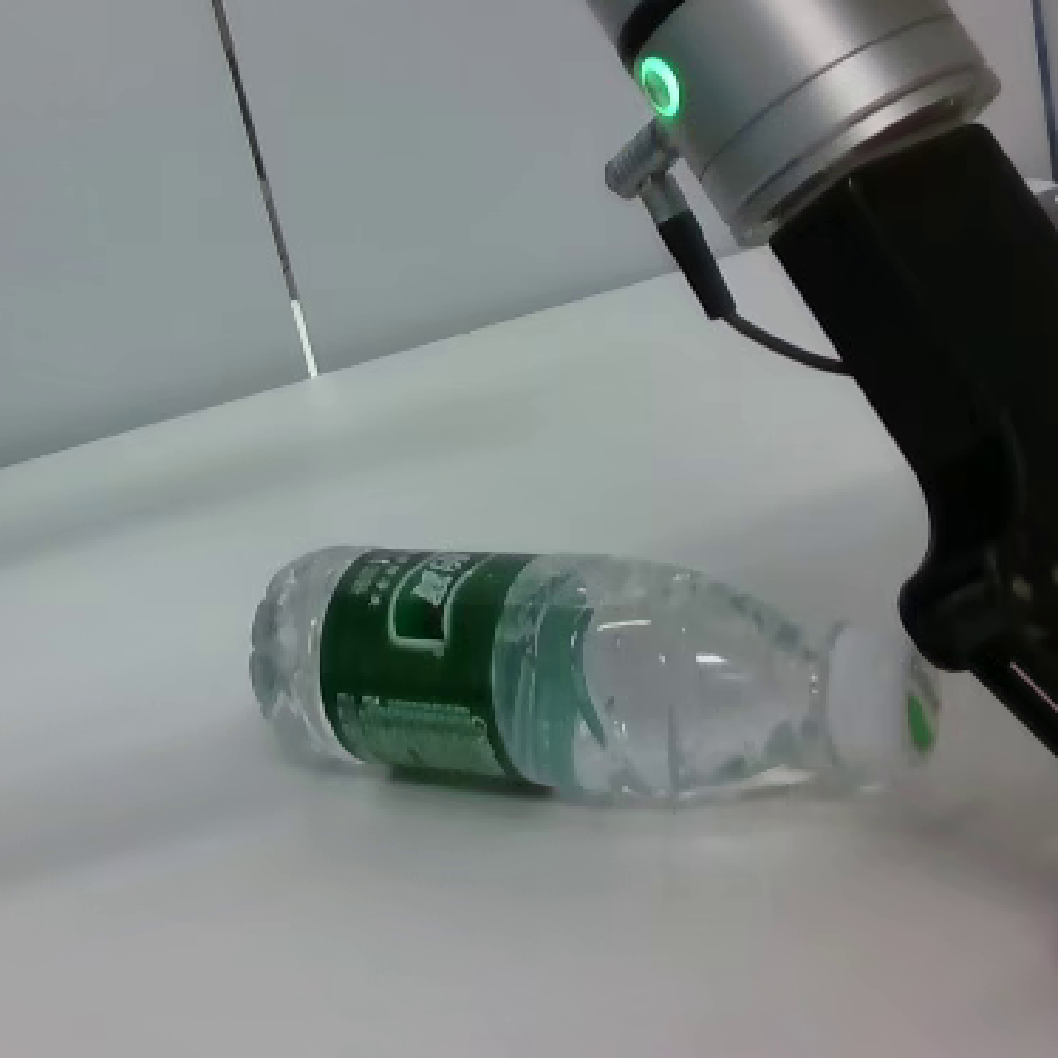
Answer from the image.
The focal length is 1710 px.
Switching this landscape shot to portrait by rotating it 90 degrees to the right, is the bottle at pixel x=592, y=677 above or below the white cap at pixel x=884, y=702?
=> above
Turn the picture a full 360 degrees. Is the bottle at pixel x=592, y=677 now to the left or right of the white cap at pixel x=884, y=702?
=> left
Held at the same distance in front of a wrist camera, which would block less of the view, the bottle at pixel x=592, y=677 or the white cap at pixel x=884, y=702?
=> the white cap
Answer false or true: the bottle at pixel x=592, y=677 would be the longer one if set beside the white cap at pixel x=884, y=702.
=> true
